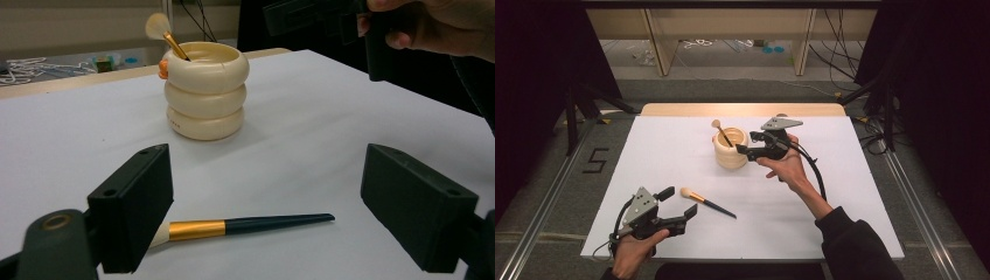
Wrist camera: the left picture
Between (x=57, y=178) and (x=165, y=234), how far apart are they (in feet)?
0.44

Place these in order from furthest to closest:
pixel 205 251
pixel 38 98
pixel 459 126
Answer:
pixel 459 126 > pixel 38 98 > pixel 205 251

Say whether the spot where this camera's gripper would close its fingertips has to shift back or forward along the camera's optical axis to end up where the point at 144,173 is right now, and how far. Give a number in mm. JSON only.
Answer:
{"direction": "back", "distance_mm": 39}

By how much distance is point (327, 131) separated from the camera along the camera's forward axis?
0.37m

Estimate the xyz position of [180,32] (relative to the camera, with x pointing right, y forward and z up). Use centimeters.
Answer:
(-43.2, 162.5, 69.8)

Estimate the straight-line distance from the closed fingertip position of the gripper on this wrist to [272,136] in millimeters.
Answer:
233

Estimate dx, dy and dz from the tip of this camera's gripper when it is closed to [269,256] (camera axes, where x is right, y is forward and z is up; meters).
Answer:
(0.008, 0.093, -0.087)

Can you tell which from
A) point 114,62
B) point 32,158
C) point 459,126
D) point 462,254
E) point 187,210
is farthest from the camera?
point 114,62

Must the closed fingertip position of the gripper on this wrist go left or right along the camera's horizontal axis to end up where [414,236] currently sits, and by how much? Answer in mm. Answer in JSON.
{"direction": "right", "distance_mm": 41}

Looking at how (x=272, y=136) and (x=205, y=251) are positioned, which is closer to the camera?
(x=205, y=251)

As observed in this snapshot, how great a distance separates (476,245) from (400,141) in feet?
1.14

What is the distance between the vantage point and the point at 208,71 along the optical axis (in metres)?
0.27

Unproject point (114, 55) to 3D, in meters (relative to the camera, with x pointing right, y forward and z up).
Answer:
(-1.089, 2.052, 0.693)

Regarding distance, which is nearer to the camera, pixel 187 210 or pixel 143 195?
pixel 143 195

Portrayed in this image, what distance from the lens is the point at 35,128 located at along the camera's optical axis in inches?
12.08

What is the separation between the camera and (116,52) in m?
2.09

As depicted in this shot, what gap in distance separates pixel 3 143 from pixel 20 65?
2.16 meters

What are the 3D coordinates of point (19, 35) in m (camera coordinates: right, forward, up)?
(-1.074, 1.186, 0.494)

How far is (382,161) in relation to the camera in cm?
8.9

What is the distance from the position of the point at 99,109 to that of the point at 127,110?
38 mm

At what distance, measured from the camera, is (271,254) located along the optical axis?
207 mm

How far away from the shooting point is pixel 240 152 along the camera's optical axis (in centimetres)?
31.2

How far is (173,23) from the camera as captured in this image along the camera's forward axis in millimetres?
1563

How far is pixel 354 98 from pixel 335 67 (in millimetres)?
166

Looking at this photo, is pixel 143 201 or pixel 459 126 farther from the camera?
pixel 459 126

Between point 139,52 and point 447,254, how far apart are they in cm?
239.6

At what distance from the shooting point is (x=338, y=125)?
0.39m
